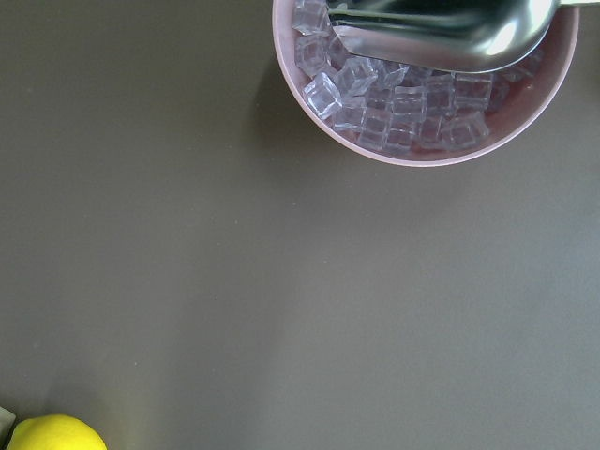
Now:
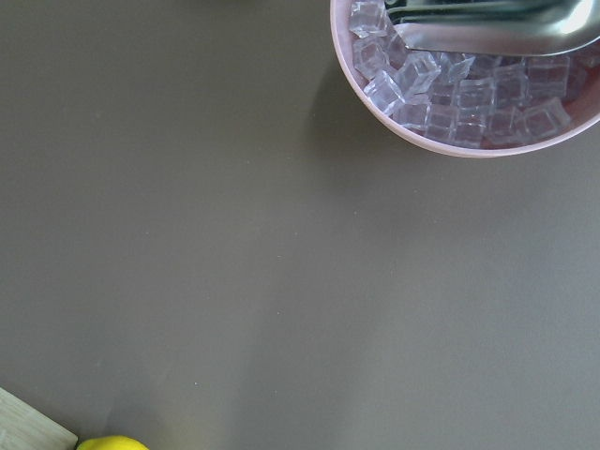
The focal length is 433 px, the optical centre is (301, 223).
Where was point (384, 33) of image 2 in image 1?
[326, 33]
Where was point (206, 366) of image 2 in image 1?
[146, 347]
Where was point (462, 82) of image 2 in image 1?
[397, 89]
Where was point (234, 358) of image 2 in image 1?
[174, 340]
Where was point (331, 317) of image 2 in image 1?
[268, 302]
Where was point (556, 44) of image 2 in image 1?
[481, 64]
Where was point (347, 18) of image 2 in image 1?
[290, 14]
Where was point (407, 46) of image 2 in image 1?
[347, 50]
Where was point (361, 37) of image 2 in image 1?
[304, 35]
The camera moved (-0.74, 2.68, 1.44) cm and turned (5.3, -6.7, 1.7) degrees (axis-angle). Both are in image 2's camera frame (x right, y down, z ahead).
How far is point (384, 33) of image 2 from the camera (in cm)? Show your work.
In image 1: (326, 33)
Lens distortion: small
Corrected for the turn = (326, 33) rotated by (-5.3, 6.7, -1.7) degrees = (371, 76)
Parallax in y = 76 - 33 = 43 px
Pixels from centre = 76 - 223 = -147 px
Depth = (focal length * move down - pixels from centre * move ahead) / parallax = (433 * 2.68 - (-147) * 1.44) / 43 = (1160.44 - (-211.68)) / 43 = 1372.12 / 43 = 31.9 cm
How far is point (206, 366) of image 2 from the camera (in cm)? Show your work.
In image 1: (146, 347)
Lens distortion: small
Corrected for the turn = (146, 347) rotated by (-5.3, 6.7, -1.7) degrees = (201, 390)
Parallax in y = 390 - 366 = 24 px
Pixels from centre = 390 - 223 = 167 px
Depth = (focal length * move down - pixels from centre * move ahead) / parallax = (433 * 2.68 - 167 * 1.44) / 24 = (1160.44 - 240.48) / 24 = 919.96 / 24 = 38.3 cm
